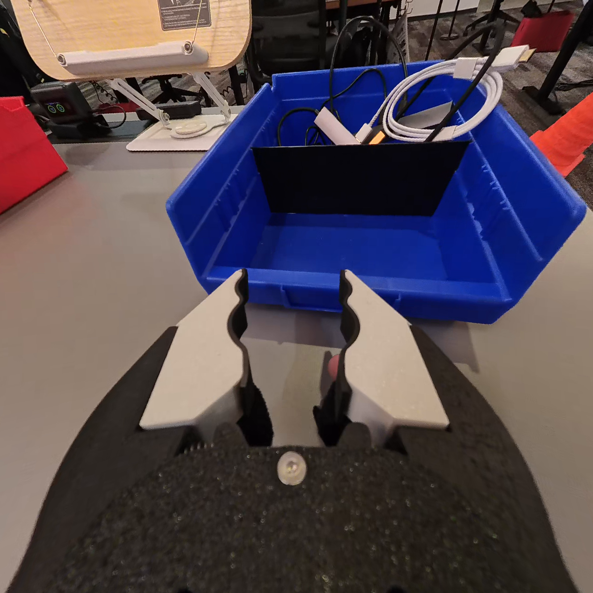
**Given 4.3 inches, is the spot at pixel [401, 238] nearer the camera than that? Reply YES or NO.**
NO.

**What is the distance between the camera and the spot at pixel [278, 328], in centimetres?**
Around 20.9 centimetres.

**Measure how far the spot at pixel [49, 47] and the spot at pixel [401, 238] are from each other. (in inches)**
Around 22.1 inches.

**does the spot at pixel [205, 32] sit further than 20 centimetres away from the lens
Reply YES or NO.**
YES.

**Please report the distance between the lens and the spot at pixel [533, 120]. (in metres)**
Around 1.789 metres.

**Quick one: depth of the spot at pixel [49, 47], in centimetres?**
Around 35.9 centimetres.

